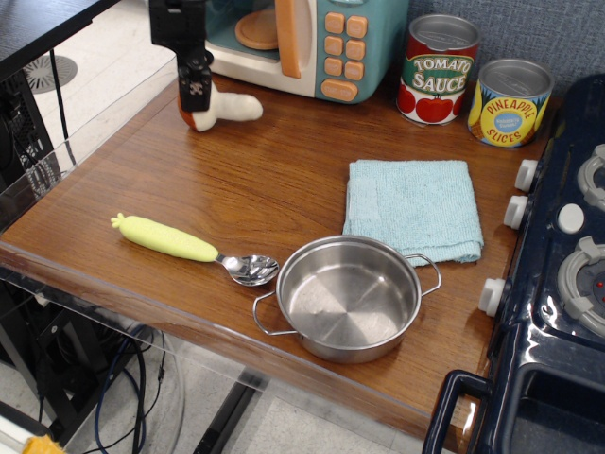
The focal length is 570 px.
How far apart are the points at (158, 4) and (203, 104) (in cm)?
10.0
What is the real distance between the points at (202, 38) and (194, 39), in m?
0.007
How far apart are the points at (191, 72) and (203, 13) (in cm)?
5.0
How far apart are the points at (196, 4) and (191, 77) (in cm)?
6.0
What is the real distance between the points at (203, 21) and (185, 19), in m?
0.01
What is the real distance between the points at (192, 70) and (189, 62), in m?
0.007
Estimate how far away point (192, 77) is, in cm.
50.1
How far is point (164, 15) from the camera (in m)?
0.48
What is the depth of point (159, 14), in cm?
48.0
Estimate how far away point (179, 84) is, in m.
0.51
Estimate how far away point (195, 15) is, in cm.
48.8
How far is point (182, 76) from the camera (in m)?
0.50
